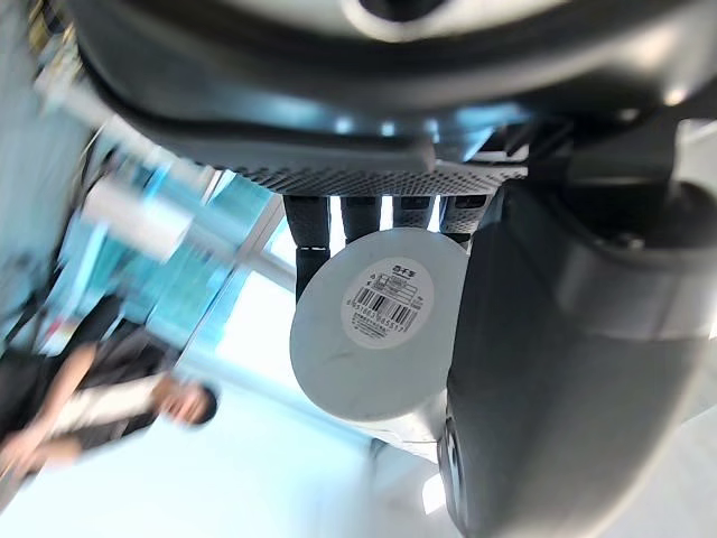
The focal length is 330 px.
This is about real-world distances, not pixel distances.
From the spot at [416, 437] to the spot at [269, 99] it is 8.4 centimetres.
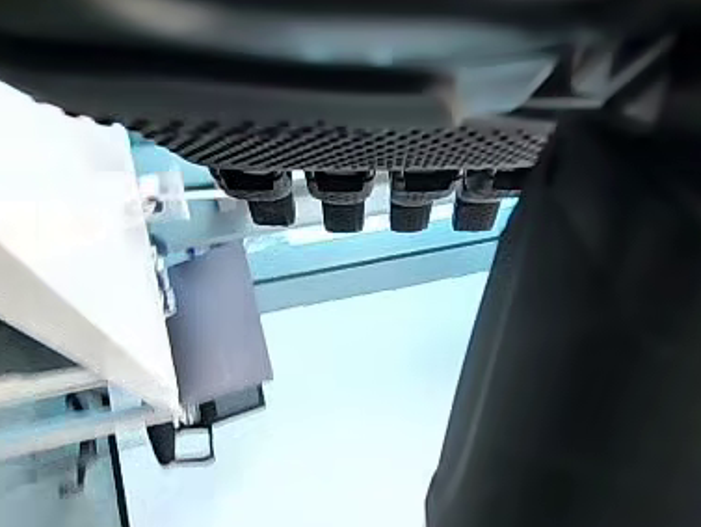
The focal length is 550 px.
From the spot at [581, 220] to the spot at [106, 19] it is 4.7 centimetres.
